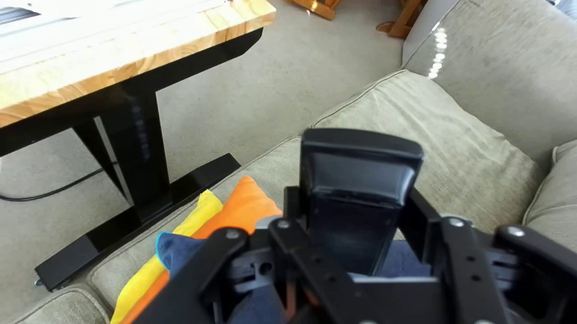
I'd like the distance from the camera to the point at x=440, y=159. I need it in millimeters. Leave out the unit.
936

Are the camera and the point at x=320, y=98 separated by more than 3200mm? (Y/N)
N

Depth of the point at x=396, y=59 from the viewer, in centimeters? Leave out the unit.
188.8

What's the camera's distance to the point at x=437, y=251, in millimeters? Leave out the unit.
123

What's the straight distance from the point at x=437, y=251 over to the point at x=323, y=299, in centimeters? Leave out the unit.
6.4

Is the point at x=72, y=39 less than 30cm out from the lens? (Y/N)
N

